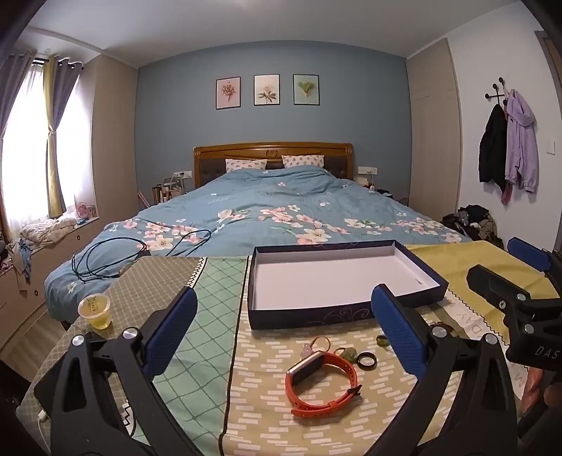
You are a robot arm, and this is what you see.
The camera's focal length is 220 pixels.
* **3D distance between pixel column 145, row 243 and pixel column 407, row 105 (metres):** 3.06
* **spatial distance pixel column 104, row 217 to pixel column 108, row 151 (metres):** 0.77
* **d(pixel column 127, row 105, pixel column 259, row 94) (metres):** 1.75
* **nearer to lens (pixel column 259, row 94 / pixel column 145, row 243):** pixel column 145, row 243
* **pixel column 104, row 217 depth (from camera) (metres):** 1.81
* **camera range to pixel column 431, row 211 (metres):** 2.05
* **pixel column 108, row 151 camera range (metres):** 1.76
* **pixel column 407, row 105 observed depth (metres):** 2.15
